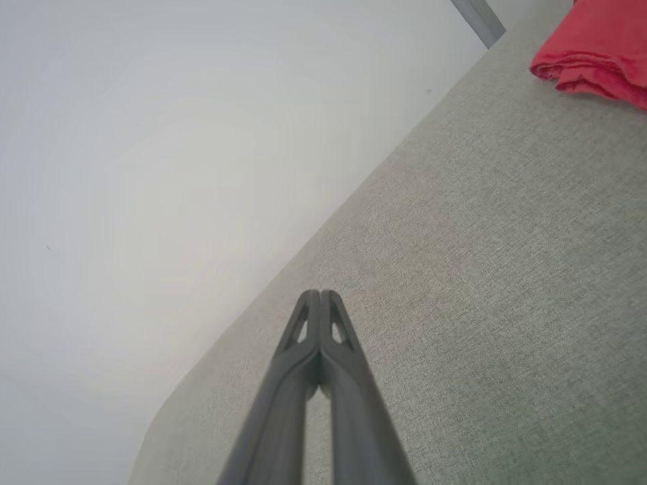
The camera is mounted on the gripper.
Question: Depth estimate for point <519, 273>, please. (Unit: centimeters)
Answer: 17.8 cm

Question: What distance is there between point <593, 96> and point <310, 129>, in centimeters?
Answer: 37.1 cm

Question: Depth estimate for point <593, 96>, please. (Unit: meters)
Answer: 0.199 m

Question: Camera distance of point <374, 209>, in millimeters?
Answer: 335 mm

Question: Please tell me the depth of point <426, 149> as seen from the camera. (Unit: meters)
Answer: 0.324 m

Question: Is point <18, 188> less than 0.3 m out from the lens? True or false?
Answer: false

